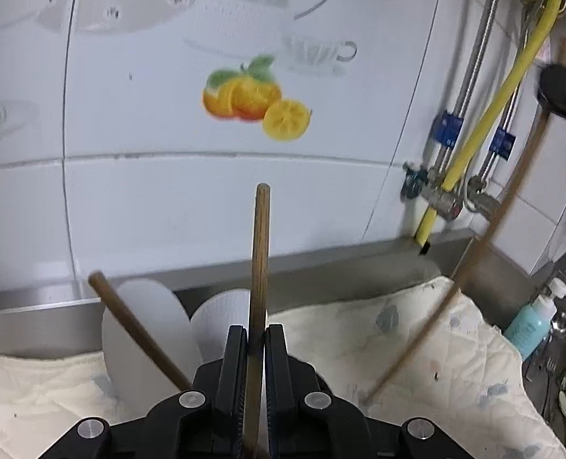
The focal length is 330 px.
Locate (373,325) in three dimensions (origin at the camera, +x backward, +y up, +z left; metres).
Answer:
(-0.423, -0.128, -0.123)

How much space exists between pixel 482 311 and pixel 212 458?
659mm

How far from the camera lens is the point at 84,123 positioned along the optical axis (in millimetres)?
189

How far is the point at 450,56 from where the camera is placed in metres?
0.33

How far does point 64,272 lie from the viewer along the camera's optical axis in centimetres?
23.5

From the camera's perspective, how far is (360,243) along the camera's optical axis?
42.5cm

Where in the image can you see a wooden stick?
[139, 331]

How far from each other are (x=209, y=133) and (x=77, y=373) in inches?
9.68

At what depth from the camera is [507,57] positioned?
0.39 m

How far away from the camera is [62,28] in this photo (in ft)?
0.48

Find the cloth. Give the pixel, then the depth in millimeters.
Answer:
(447, 359), 421 millimeters

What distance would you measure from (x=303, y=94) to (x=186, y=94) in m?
0.10

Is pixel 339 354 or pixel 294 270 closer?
pixel 294 270

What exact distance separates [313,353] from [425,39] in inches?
15.11

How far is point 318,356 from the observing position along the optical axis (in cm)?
38.2

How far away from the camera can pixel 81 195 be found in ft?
0.70

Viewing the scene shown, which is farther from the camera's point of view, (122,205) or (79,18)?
(122,205)

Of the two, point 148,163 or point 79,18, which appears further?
point 148,163

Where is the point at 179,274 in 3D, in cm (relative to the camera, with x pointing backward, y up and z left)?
(-29.1, -4.1, 9.3)
